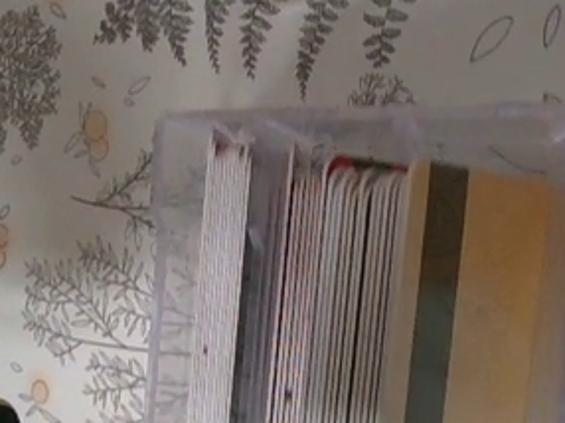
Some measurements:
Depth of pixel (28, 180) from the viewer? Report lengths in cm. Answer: I'd say 26.9 cm.
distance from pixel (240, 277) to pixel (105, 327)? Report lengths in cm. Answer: About 10.8 cm.
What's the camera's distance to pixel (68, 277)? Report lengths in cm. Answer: Its depth is about 25.7 cm.
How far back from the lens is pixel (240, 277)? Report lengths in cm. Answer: Depth: 15.3 cm.
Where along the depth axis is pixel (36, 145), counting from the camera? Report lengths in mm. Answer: Roughly 267 mm from the viewpoint.
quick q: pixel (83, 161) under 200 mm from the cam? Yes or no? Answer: No.
